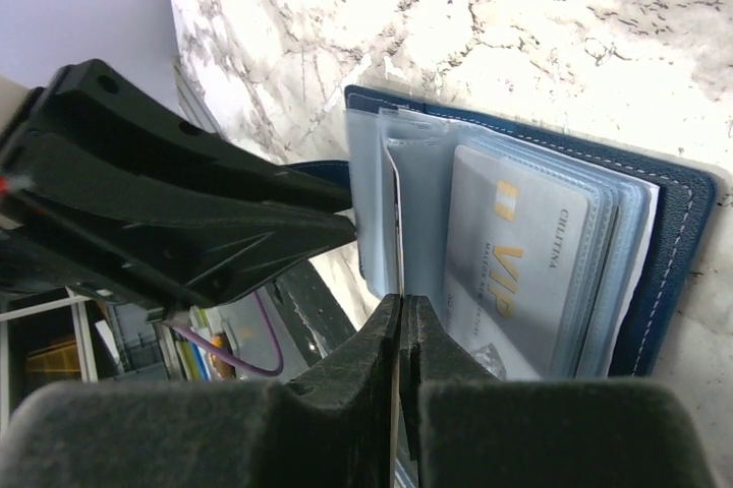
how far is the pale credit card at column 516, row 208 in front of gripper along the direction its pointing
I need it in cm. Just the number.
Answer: 1.1
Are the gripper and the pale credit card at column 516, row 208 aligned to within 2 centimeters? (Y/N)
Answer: N
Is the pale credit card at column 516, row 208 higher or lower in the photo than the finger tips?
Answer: higher
